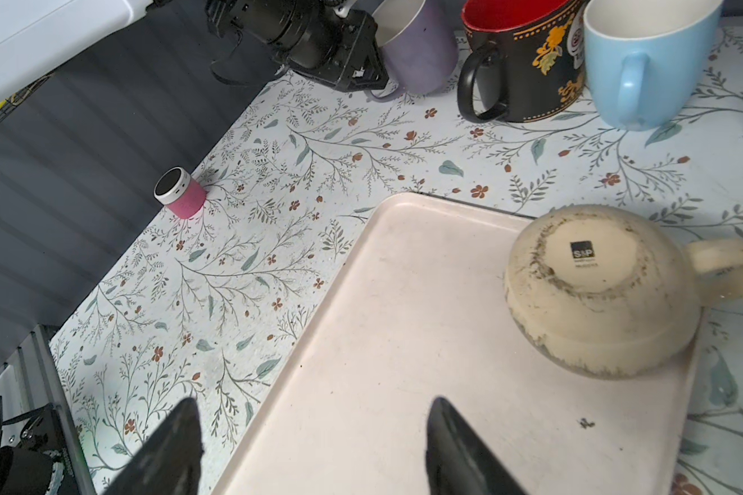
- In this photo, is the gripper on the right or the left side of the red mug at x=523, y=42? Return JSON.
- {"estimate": "left"}
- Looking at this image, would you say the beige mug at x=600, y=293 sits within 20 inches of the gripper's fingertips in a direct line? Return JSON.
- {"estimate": true}
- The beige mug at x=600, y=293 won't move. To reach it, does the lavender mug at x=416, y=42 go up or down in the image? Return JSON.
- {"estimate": "down"}
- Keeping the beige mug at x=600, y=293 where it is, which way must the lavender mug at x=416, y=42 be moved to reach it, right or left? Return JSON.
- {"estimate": "right"}
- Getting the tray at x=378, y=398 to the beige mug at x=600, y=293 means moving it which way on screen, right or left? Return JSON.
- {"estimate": "right"}
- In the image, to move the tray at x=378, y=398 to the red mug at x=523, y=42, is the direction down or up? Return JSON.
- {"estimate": "up"}
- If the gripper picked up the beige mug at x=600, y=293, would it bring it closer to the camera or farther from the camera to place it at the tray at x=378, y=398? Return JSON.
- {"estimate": "farther"}
